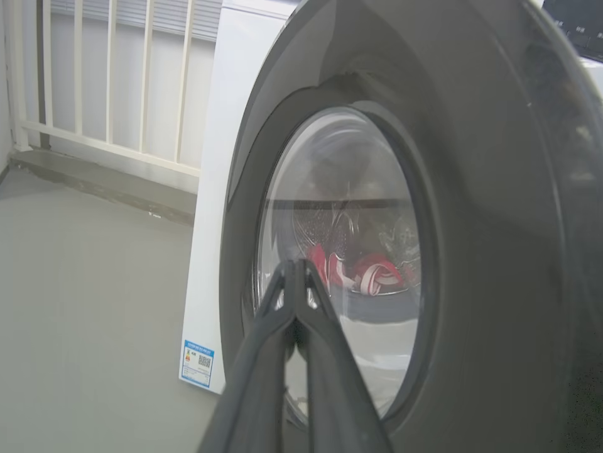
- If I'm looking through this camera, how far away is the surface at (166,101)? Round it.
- Approx. 47 inches
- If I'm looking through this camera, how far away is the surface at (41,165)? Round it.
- Approx. 53 inches
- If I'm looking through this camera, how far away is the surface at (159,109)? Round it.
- Approx. 48 inches
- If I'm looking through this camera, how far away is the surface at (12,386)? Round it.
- Approx. 22 inches
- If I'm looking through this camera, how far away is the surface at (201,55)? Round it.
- Approx. 43 inches
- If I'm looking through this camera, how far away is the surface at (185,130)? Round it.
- Approx. 48 inches
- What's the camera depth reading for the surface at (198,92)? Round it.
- Approx. 46 inches
